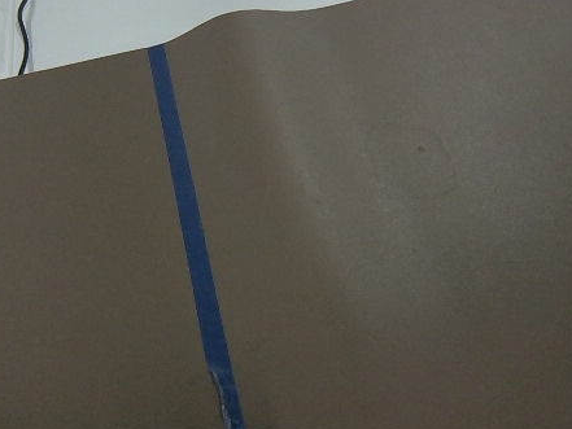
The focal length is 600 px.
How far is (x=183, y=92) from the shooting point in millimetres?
333

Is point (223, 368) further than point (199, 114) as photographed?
No

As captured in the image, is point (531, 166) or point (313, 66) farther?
point (313, 66)

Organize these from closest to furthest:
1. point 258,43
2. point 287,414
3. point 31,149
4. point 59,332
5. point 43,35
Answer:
point 287,414 → point 59,332 → point 31,149 → point 258,43 → point 43,35

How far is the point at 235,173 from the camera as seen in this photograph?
0.304 metres

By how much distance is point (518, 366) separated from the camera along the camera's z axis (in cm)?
25.0

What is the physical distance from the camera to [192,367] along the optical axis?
10.09 inches

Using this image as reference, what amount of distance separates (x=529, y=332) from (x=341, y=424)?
0.289 feet

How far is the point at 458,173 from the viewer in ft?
0.977

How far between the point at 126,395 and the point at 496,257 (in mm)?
171

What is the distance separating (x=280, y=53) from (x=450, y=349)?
18.7 centimetres

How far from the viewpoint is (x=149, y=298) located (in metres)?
0.273

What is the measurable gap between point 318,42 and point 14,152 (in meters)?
0.179

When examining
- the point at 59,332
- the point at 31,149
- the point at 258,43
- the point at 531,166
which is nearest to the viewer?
the point at 59,332

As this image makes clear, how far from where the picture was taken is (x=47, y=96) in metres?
0.339

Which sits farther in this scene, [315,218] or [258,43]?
[258,43]

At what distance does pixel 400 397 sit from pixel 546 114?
0.168 m

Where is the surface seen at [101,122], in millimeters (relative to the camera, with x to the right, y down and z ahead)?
(-101, -50, 327)

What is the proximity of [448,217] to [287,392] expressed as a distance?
4.34 inches

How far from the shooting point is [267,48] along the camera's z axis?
0.345m

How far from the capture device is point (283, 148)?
310mm

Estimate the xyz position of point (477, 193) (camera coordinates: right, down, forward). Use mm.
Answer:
(92, -10, 291)

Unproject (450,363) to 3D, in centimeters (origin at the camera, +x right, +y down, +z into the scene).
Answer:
(6.7, 6.1, 25.2)
